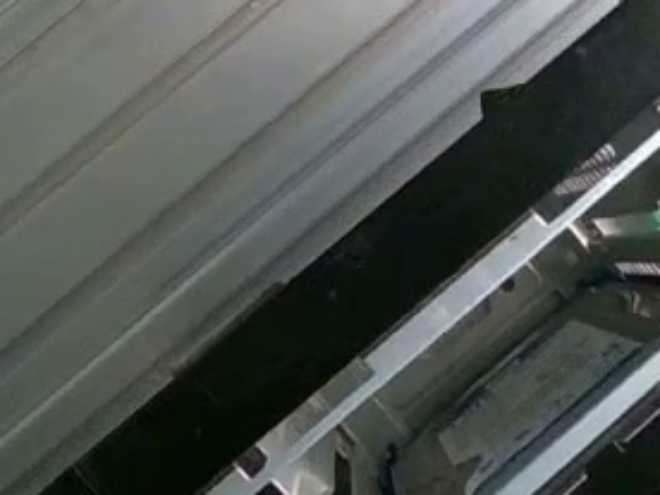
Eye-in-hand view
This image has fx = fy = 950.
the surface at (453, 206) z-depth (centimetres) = 17.8
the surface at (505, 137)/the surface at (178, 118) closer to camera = surface at (505, 137)
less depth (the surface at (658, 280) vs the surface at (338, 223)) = surface at (658, 280)
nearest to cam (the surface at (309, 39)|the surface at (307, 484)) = surface at (307, 484)
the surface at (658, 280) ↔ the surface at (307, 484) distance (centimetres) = 12.6
